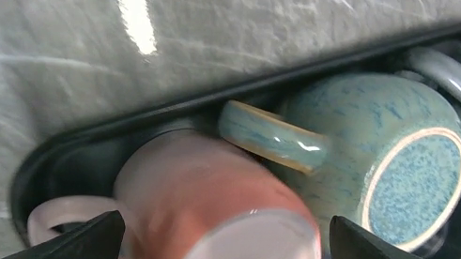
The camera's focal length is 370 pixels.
Q: Suppose a hand presses on the camera-view left side of the teal mug at (368,145) and shoves it sideways; will the teal mug at (368,145) go toward the gripper or away from the gripper?
A: toward the gripper
B: away from the gripper
A: B: away from the gripper
Q: Which way must the camera pan, right or left, for the teal mug at (368,145) to arrive at the middle of the frame?
A: left
B: right
A: B: right
